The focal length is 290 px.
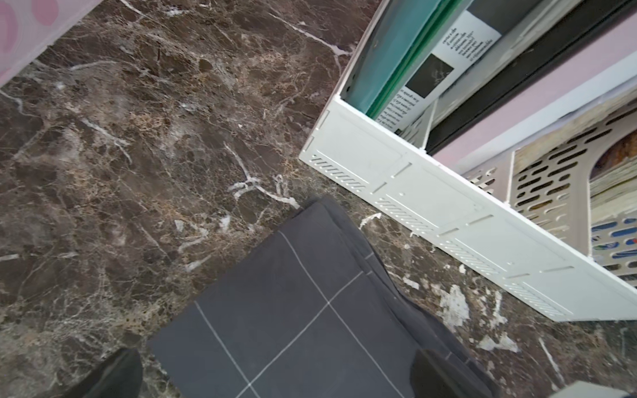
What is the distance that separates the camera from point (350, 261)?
0.287 metres

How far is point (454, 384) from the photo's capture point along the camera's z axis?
8.4 cm

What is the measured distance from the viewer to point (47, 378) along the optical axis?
0.169 m

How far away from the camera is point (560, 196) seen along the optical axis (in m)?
0.322

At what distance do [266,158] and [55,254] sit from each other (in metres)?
0.194

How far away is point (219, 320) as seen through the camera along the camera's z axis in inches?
8.82

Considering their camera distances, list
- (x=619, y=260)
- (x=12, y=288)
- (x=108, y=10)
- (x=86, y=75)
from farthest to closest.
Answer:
(x=619, y=260)
(x=108, y=10)
(x=86, y=75)
(x=12, y=288)

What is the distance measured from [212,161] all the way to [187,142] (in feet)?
0.100

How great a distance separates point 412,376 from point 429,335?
19.9 cm

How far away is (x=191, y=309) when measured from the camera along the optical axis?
0.718 ft

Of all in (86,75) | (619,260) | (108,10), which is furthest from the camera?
(619,260)

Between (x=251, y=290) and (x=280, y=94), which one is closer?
(x=251, y=290)

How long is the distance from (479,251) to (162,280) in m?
0.295

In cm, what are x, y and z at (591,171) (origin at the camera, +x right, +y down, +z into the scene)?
(25.2, -2.4, 31.1)

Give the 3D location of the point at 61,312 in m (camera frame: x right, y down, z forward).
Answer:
(-0.185, 0.077, 0.183)

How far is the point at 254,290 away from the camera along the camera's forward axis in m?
0.243

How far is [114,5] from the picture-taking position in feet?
0.963

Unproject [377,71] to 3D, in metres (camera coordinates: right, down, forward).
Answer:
(0.040, -0.086, 0.215)

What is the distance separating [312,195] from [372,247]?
0.254 feet

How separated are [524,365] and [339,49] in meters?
0.391

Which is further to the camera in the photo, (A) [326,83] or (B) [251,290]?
(A) [326,83]

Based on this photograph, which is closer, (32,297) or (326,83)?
(32,297)

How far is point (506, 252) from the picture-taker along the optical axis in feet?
0.966
